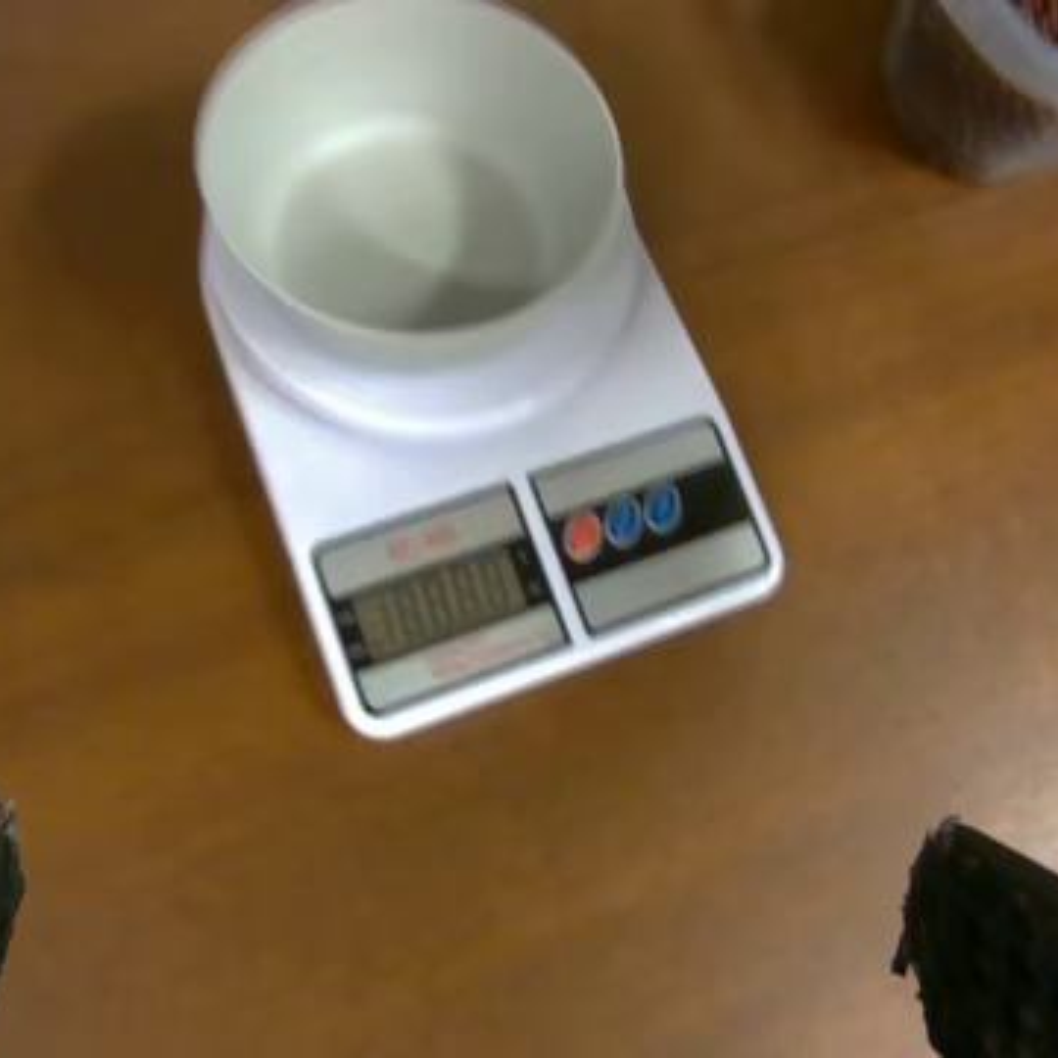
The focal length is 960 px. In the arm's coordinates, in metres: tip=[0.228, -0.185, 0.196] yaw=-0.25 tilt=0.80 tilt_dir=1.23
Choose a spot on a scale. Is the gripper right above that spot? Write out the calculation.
Scale: at (527, 527)
Spot straight below the gripper: (412, 865)
Offset right in the image ~ 0.033 m
Offset up in the image ~ 0.103 m
Image right, in the arm's axes = (cos(yaw), sin(yaw)) = (cos(-0.25), sin(-0.25)) = (0.969, -0.247)
Image up, in the arm's axes = (-sin(yaw), cos(yaw)) = (0.247, 0.969)
Move = offset right * image right + offset up * image up = 0.033 * (0.969, -0.247) + 0.103 * (0.247, 0.969) = (0.057, 0.092) m
New position = tip + move = (0.228, -0.185) + (0.057, 0.092) = (0.285, -0.093) m
Distance to move = sqrt(0.057**2 + 0.092**2) = 0.108 m
Lined up (within 0.02 m)? 0.108 >= 0.02, so no
